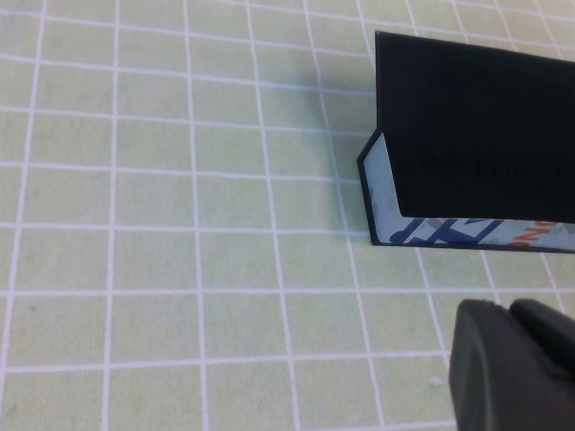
Relative to the camera, point [180, 95] is deeper than point [9, 427] by 0.126 meters.
Of point [416, 244] and point [344, 409], the camera is closer to point [344, 409].
The picture puts point [8, 208] at a depth of 0.321 meters.
Seen from the camera, point [408, 248] lies at a depth of 0.377 meters.
